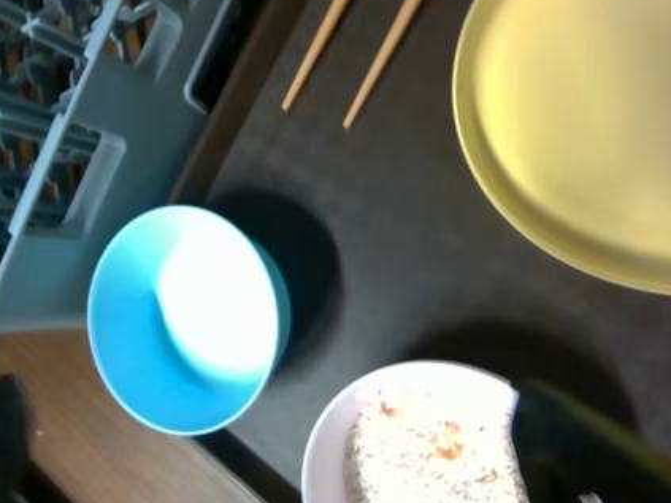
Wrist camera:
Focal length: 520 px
the white bowl at column 468, row 389 distance from fingertips - 169 millimeters
gripper line-up move for the yellow plate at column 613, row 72 - 159 millimeters right / 42 millimeters up
the blue bowl at column 191, row 305 left/right of gripper - left
